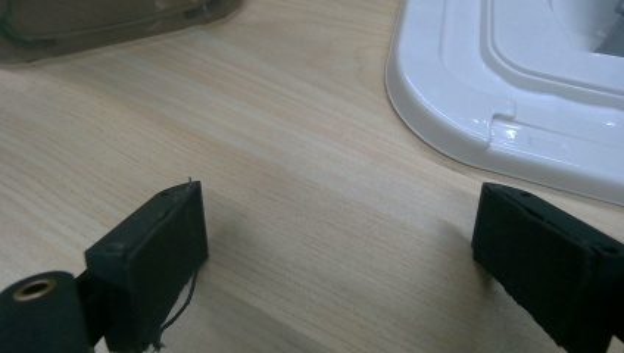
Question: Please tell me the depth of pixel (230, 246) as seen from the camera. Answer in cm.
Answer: 10.1 cm

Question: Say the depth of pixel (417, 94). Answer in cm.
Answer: 11.4 cm

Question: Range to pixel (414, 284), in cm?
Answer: 9.5 cm

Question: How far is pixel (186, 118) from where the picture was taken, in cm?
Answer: 12.5 cm

